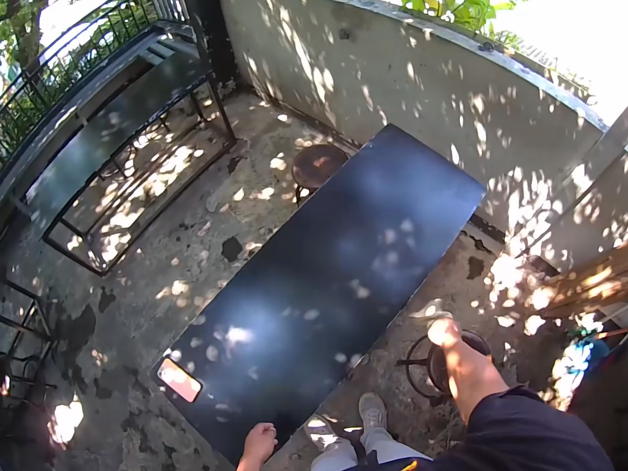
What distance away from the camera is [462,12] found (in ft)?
3.20

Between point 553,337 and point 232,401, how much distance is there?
157.0 centimetres

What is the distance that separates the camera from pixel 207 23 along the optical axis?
1.65 m

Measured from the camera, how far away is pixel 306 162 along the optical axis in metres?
1.42

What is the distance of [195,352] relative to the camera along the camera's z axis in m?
0.90

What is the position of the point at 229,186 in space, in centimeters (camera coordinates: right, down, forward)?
(-52.3, -29.0, 190.6)

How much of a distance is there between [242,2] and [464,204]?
159.6 centimetres

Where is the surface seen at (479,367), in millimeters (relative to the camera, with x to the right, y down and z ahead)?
(271, 229, 460)

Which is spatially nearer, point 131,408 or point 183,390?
point 183,390

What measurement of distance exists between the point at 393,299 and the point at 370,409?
65.9 centimetres

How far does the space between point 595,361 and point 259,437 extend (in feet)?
5.61

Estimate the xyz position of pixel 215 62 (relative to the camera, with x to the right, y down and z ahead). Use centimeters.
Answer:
(-70.8, -115.0, 189.1)

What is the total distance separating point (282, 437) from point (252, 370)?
8.41 inches

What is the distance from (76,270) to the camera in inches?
67.80

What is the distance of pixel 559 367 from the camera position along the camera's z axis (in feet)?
4.06

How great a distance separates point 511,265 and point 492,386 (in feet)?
4.41

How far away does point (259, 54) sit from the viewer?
1759 mm

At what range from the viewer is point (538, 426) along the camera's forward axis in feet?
0.64

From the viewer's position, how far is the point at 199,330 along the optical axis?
909 mm
